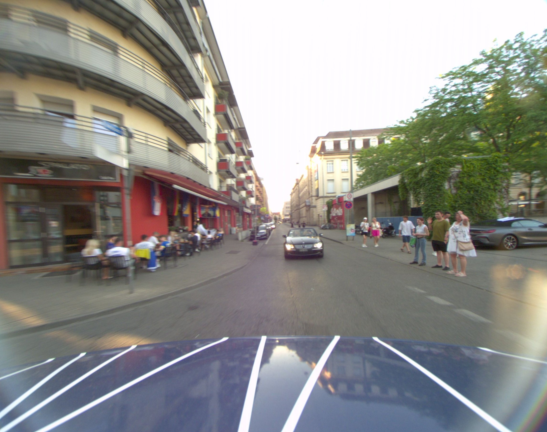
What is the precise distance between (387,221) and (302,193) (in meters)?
60.3

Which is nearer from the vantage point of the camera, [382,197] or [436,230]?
[436,230]

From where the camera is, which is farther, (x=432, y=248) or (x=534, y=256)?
(x=534, y=256)

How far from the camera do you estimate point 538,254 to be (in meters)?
9.11

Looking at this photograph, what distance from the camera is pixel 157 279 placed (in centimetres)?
659

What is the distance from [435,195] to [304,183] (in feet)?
212

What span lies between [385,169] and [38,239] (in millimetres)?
29112

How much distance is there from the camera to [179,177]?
32.3ft

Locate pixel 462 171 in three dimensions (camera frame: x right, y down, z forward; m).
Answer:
(11.21, -2.58, 13.61)

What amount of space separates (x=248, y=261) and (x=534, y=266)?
10.0 meters

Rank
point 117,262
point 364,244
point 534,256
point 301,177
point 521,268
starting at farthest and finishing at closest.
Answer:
point 301,177 > point 364,244 > point 534,256 > point 521,268 > point 117,262

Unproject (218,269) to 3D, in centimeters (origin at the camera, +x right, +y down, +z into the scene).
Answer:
(-214, 206, 811)

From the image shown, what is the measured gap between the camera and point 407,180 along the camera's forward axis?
53.3ft

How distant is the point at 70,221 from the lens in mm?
14100

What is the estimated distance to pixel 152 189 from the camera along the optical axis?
31.2 feet

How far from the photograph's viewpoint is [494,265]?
7708mm

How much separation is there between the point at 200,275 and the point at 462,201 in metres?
15.3

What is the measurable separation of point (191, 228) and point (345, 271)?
35.9 ft

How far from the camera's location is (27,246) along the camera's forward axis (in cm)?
790

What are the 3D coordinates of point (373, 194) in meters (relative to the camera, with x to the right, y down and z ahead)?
(10.11, -2.12, 22.82)

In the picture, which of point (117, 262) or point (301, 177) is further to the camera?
point (301, 177)

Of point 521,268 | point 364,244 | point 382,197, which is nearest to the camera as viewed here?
point 521,268

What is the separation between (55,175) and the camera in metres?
6.81
